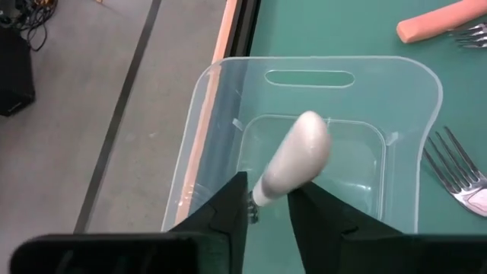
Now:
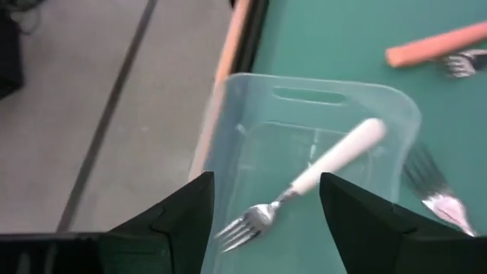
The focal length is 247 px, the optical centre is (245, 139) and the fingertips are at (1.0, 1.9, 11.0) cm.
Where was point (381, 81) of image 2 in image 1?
[394, 54]
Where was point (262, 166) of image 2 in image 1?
[263, 166]
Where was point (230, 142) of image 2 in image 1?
[227, 140]
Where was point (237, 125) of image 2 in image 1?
[232, 120]
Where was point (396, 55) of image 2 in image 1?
[411, 27]
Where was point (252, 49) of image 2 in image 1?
[245, 36]
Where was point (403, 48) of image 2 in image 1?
[419, 17]
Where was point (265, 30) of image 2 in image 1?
[260, 16]
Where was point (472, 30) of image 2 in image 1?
out of view
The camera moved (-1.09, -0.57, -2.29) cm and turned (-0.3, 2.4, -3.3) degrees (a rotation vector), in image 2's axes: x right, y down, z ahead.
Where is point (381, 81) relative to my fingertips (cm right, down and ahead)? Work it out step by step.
In image 1: (394, 54)
Lens distortion: small, but the shift is too small to rely on once the turn is undone
Depth ≈ 23.1 cm
Right of the camera = (x - centre x) × depth / focal length = (381 - 245) × 23.1 / 247 = 12.7 cm
Down from the camera = (y - centre y) × depth / focal length = (81 - 139) × 23.1 / 247 = -5.4 cm
Offset = (right, down, depth) - fingertips = (12.7, -5.4, 23.1) - (1.0, 1.9, 11.0) = (11.7, -7.3, 12.1) cm
Between the fingers? no
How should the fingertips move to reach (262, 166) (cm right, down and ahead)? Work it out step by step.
In image 1: (263, 166)
Lens distortion: small
Corrected for the turn = (263, 166) rotated by (0.3, -2.4, 3.3) degrees = (251, 165)
Parallax in x = 251 - 262 = -11 px
Pixels from centre = 251 - 245 = 6 px
Depth = (focal length × move right - pixels from centre × move ahead) / parallax = (247 × (-1.09) - 6 × (-2.29)) / (-11) = (-269.23 - (-13.74)) / (-11) = -255.49 / (-11) = 23.2 cm
Right of the camera = (x - centre x) × depth / focal length = (262 - 245) × 23.2 / 247 = 1.6 cm
Down from the camera = (y - centre y) × depth / focal length = (166 - 139) × 23.2 / 247 = 2.5 cm
Offset = (right, down, depth) - fingertips = (1.6, 2.5, 23.2) - (1.0, 1.9, 11.0) = (0.6, 0.6, 12.2) cm
Between the fingers? no
